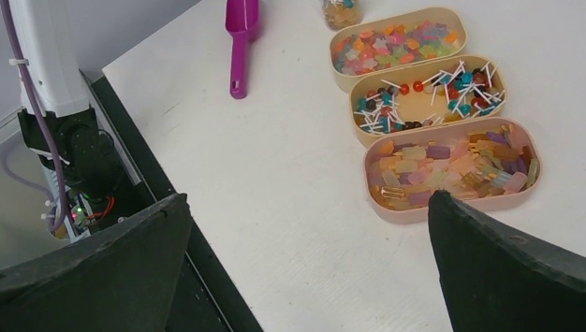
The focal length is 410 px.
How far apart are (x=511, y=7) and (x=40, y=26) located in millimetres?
635

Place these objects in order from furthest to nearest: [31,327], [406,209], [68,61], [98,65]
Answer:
1. [98,65]
2. [68,61]
3. [406,209]
4. [31,327]

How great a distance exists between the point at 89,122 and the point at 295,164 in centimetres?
28.4

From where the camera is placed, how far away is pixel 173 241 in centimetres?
13.3

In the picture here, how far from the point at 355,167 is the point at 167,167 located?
28.4 centimetres

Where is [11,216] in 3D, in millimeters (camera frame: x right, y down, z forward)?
(-458, 82, 678)

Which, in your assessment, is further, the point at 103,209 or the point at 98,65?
the point at 98,65

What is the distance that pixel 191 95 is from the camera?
2.215 ft

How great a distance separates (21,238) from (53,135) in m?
0.234

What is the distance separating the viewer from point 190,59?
0.722 meters

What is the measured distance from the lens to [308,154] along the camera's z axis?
55.5cm

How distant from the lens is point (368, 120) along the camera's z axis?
52.5 centimetres

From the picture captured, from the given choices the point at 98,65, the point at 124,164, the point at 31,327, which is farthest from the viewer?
the point at 98,65

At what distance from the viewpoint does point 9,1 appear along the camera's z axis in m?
0.464

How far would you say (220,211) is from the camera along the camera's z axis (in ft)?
1.803

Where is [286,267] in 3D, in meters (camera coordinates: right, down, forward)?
(-0.006, 0.120, 0.486)

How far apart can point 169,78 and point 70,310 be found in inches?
26.91

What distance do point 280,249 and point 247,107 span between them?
9.38 inches

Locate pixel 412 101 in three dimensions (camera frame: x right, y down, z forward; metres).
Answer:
(0.162, -0.088, 0.538)

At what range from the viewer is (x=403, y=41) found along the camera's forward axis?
22.57 inches

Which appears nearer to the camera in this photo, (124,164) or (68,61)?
(68,61)

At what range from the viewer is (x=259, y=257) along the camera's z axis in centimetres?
50.2

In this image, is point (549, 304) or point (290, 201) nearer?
point (549, 304)
